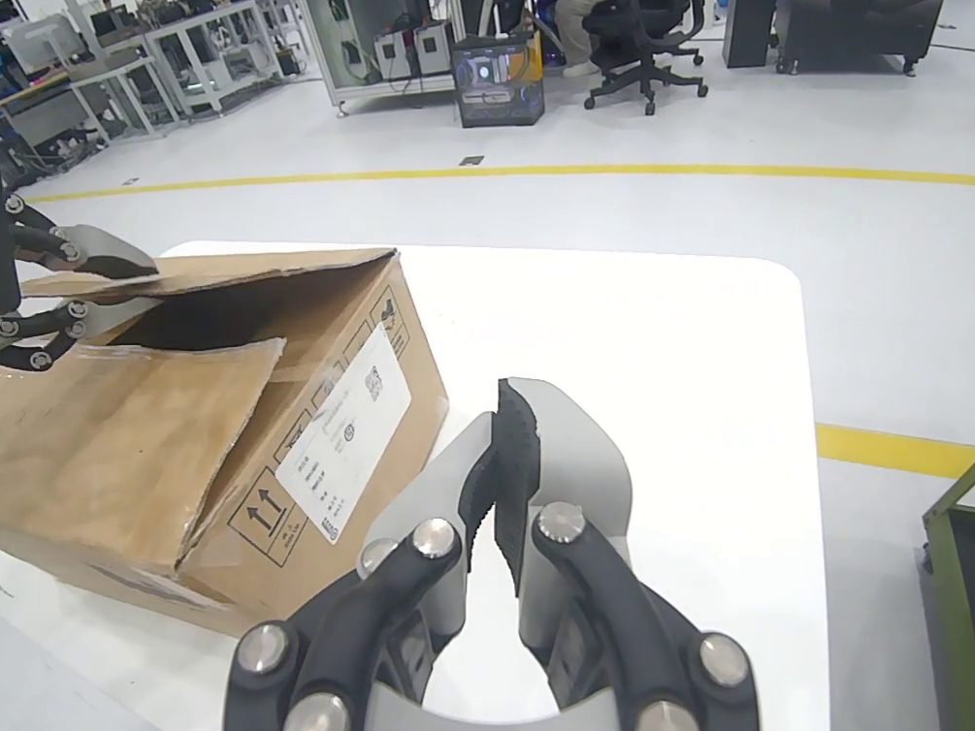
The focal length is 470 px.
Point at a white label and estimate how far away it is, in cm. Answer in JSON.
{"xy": [329, 466], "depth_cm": 27.7}
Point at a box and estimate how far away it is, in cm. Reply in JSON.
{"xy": [126, 470], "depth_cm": 21.9}
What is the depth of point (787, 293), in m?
0.46
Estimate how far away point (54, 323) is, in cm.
23.2
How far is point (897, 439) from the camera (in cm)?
99.6
